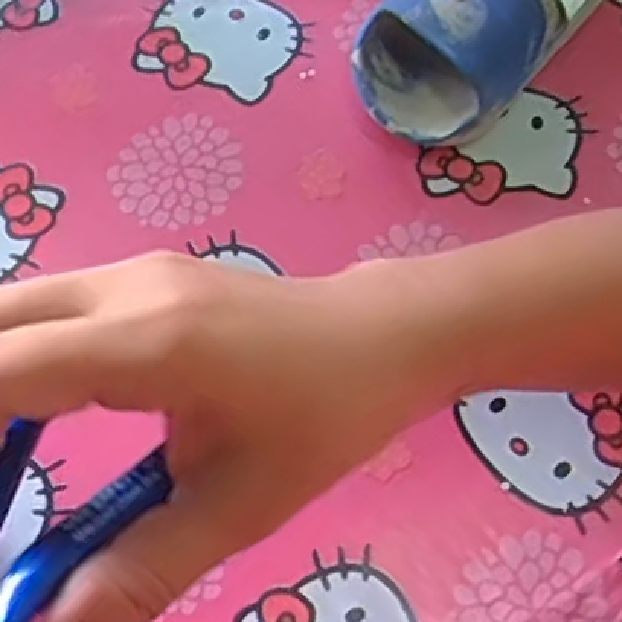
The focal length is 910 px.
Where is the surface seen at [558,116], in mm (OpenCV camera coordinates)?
(131, -103, 477)

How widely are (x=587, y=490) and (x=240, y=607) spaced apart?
0.157 m

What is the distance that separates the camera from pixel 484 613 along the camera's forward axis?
1.281 feet

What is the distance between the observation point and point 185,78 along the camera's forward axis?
47.8 cm

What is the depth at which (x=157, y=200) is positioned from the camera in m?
0.451

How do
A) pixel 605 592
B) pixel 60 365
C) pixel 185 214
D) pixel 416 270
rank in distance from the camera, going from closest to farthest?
pixel 60 365 < pixel 416 270 < pixel 605 592 < pixel 185 214

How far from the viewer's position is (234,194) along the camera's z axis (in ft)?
1.491

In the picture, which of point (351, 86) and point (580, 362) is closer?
point (580, 362)

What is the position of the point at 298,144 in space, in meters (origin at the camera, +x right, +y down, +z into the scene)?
(-0.007, -0.086, 0.465)

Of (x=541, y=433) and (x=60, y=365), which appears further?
(x=541, y=433)

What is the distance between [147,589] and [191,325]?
5.9 centimetres

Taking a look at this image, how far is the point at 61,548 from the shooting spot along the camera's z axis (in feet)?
0.703

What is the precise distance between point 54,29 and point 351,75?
16.7 cm

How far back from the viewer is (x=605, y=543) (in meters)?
0.400

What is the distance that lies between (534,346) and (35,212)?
260 millimetres

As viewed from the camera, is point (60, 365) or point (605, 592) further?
point (605, 592)

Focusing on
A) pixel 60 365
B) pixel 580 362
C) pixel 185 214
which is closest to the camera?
pixel 60 365

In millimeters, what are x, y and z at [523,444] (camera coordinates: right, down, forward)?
(94, 58, 415)

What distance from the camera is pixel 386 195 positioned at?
0.455 m

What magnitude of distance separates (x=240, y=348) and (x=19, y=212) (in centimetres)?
26.7

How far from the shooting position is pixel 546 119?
0.476 m

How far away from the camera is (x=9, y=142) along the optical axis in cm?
45.8

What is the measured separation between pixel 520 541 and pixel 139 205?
23.5cm
